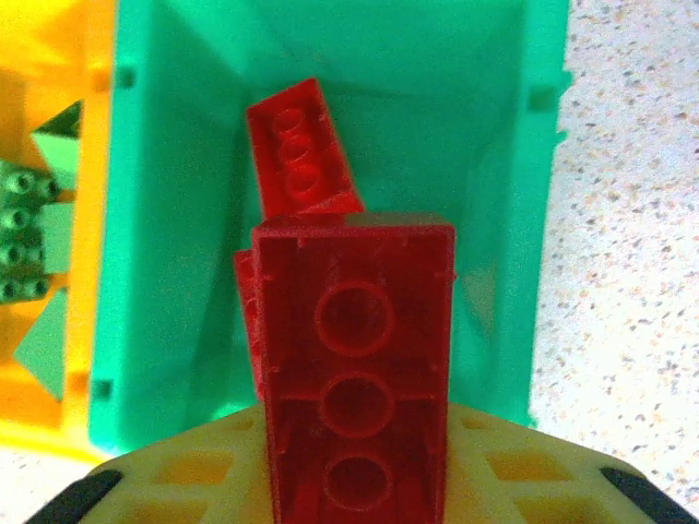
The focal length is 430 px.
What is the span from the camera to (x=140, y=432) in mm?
129

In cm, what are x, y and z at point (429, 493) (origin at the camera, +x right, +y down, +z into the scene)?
(1.4, 4.1, 7.6)

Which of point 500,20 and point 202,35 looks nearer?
point 500,20

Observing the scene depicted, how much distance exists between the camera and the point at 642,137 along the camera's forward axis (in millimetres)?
171

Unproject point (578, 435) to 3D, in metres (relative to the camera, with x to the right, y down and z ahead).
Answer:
(0.096, 0.071, 0.178)

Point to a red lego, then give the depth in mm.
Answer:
(355, 382), 78 mm

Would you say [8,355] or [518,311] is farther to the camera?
[8,355]

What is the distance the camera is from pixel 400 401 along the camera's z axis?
0.075 meters

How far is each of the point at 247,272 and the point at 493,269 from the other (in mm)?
97

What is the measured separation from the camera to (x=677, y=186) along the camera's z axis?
17.0cm

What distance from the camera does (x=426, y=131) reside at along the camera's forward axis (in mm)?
178

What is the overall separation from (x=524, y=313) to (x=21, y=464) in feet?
0.861

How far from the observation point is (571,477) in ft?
0.199

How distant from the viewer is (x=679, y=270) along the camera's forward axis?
0.170 metres

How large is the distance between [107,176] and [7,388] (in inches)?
5.52

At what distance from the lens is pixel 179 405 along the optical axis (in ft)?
0.486

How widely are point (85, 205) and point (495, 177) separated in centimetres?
11.9

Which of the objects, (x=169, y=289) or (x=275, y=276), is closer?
(x=275, y=276)
